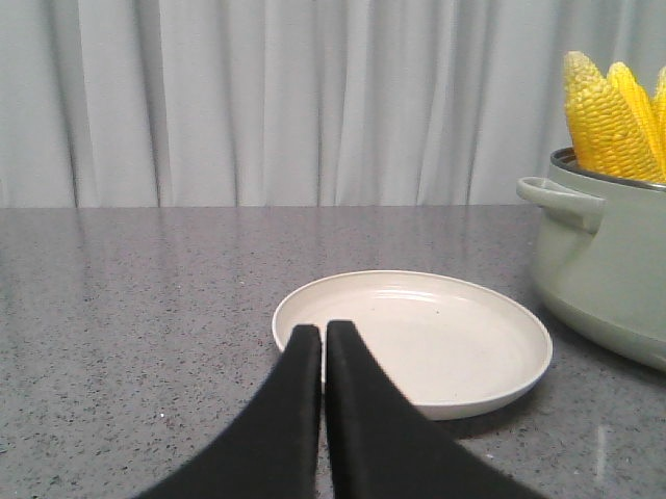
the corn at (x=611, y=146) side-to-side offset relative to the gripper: right by 21.4 cm
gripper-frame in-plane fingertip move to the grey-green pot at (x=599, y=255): right by 19.7 cm, down by 7.9 cm
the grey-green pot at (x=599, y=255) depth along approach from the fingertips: 22.3 cm
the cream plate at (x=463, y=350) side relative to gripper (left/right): right
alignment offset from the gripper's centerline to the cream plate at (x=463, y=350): right by 10.8 cm, down by 15.3 cm
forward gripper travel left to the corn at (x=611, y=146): 26.5 cm
